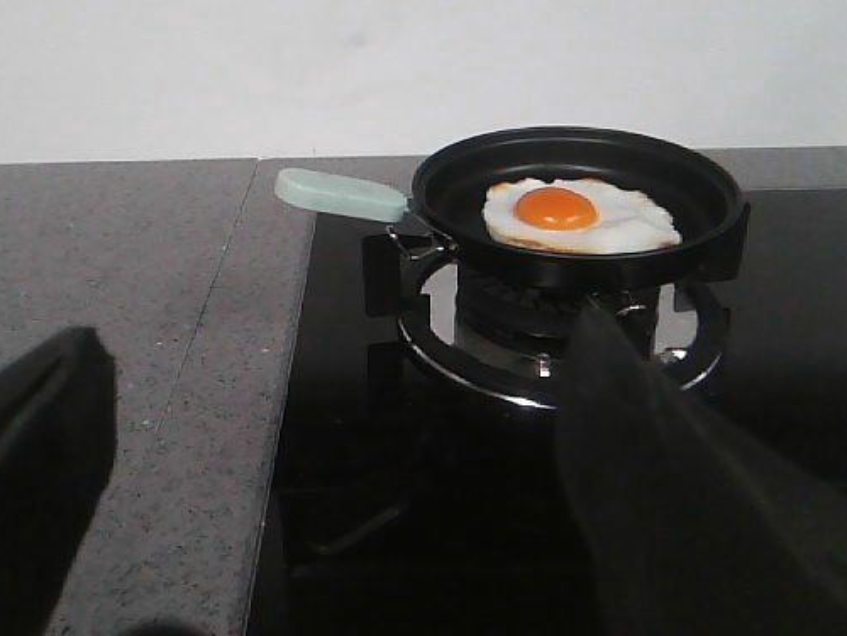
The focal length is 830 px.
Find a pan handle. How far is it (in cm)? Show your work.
Pixel: (326, 192)
Edge pixels: (274, 184), (406, 207)
Size in the image = √((406 − 274)² + (207 − 184)²) = 134 px
Real size ≈ 6.4 cm
Depth = focal length × real size ÷ size in the image = 830 × 6.4 ÷ 134 = 39.6 cm
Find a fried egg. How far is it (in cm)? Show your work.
Pixel: (588, 216)
Edge pixels: (483, 216), (669, 216)
Size in the image = 669 − 483 = 186 px
Real size ≈ 9.7 cm
Depth = focal length × real size ÷ size in the image = 830 × 9.7 ÷ 186 = 43.3 cm
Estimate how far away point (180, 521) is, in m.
0.355
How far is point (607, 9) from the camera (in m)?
0.677
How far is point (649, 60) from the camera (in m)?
0.696
